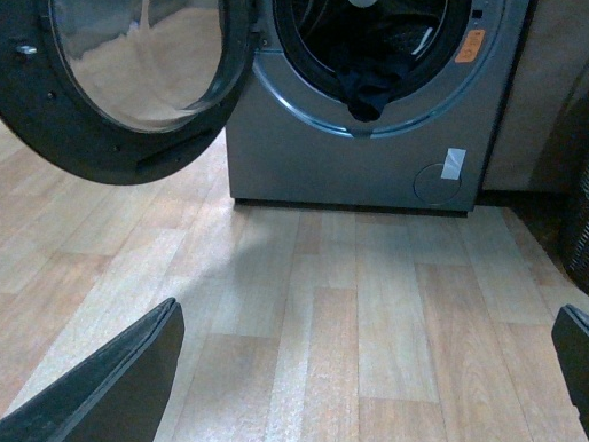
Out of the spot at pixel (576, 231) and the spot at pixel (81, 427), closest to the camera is the spot at pixel (81, 427).
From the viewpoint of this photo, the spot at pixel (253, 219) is 1.154 metres away.
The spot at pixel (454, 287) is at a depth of 0.941 metres.
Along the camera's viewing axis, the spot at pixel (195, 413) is 0.678 metres out.
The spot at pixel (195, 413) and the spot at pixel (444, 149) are 0.762 metres apart.
